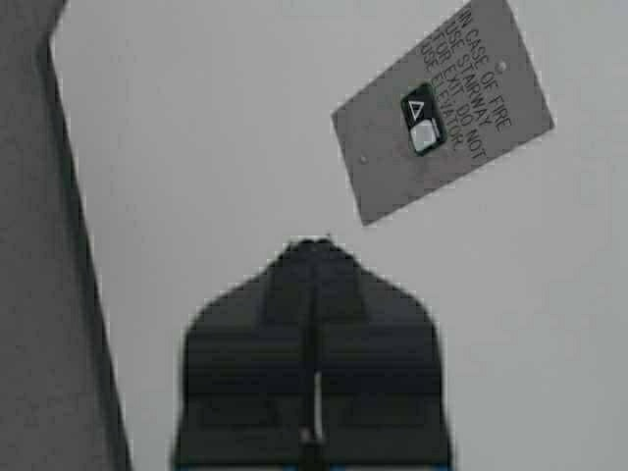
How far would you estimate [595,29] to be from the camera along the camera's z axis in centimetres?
34.6

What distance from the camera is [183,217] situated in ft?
2.417

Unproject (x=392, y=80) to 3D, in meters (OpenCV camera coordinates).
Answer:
(0.039, -0.103, 0.474)

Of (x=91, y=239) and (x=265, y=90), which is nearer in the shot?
(x=265, y=90)

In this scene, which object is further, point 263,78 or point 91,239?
point 91,239

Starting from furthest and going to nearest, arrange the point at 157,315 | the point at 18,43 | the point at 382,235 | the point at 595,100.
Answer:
the point at 18,43 → the point at 157,315 → the point at 382,235 → the point at 595,100

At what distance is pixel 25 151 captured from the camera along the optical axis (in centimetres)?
113.4

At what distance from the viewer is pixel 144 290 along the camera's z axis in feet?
2.753

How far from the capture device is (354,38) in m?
0.477

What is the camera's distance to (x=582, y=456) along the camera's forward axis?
1.209ft

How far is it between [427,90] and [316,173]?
12.8 cm

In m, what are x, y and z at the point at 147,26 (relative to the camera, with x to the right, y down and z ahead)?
(-0.229, -0.230, 0.760)

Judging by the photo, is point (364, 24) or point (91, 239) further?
point (91, 239)

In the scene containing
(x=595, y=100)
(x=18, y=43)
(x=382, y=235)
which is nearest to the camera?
(x=595, y=100)

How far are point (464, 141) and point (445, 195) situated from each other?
0.039 metres

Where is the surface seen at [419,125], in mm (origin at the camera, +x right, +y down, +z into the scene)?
(57, -67, 454)

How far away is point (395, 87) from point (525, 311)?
188mm

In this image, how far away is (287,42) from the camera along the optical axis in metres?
0.546

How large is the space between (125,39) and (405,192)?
1.694 feet

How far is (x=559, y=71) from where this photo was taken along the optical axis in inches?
14.34

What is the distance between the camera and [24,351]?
1.039 metres

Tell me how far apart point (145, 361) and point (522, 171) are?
2.065 feet

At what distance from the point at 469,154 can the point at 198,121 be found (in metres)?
0.361
